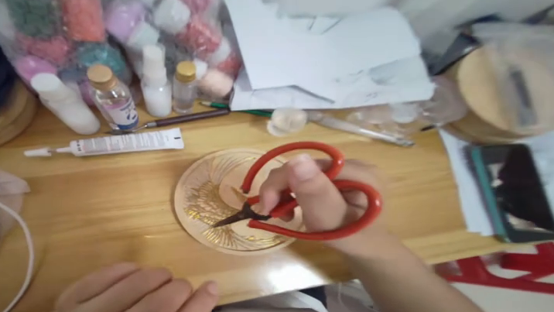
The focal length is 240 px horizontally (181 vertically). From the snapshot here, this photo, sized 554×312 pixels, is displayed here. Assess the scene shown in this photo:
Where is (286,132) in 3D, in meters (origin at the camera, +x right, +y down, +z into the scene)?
(0.008, -0.033, 0.306)

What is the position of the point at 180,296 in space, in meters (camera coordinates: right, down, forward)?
(-0.046, 0.095, 0.103)

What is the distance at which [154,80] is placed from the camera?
0.219 meters

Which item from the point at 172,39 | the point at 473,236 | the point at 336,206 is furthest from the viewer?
the point at 473,236

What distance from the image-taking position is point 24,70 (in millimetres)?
181

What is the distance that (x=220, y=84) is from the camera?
284 mm

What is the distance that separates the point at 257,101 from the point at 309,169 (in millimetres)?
192

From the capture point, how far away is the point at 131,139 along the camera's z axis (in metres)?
0.234

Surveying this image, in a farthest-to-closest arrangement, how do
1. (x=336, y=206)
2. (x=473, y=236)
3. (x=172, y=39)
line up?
(x=473, y=236) > (x=172, y=39) > (x=336, y=206)

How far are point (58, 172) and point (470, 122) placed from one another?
1.545 feet

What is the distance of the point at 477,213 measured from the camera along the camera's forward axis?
36.7 cm

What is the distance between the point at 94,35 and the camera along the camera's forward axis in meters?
0.192

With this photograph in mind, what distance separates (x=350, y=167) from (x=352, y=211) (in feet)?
0.103

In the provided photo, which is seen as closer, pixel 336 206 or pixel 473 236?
pixel 336 206

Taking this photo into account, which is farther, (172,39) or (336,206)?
(172,39)

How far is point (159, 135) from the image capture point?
0.252 metres

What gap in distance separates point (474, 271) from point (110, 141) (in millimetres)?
1306

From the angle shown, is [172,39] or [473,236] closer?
[172,39]

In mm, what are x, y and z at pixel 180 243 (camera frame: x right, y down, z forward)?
(-93, 116, 218)

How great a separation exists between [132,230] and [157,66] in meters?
0.198

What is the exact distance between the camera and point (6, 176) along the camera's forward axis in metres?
0.170

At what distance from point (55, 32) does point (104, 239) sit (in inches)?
9.19

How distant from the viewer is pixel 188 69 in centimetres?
22.4
